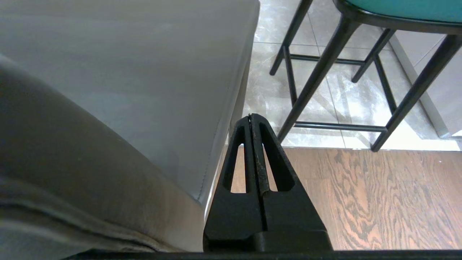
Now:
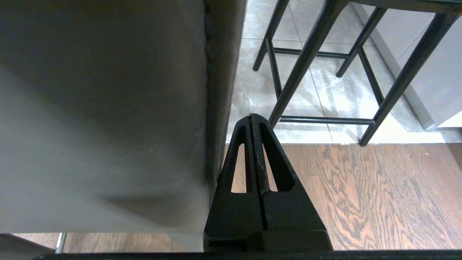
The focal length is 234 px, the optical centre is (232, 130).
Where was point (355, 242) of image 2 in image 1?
[362, 244]
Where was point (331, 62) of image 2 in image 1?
[347, 67]
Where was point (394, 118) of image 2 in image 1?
[408, 125]
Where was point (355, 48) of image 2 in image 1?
[371, 56]
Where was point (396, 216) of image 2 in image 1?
[404, 221]
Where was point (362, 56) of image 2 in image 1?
[378, 64]
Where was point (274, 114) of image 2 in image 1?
[290, 119]
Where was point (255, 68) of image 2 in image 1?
[271, 73]
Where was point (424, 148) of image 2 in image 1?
[437, 156]
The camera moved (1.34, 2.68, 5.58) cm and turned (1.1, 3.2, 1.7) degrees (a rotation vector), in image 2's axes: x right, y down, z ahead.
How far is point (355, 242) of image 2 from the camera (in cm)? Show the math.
In image 1: (362, 244)
Lens distortion: small
Without the rotation = (362, 244) rotated by (-1.1, -3.2, -1.7) degrees = (350, 243)
Parallax in x = 350 - 355 = -5 px, too small to triangulate
Estimated depth ≈ 70.6 cm
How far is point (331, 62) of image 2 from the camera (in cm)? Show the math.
In image 1: (347, 67)
Lens distortion: small
Without the rotation = (347, 67) rotated by (-1.1, -3.2, -1.7) degrees = (329, 70)
Parallax in y = 70 - 62 = 8 px, too small to triangulate
Estimated depth ≈ 114.6 cm
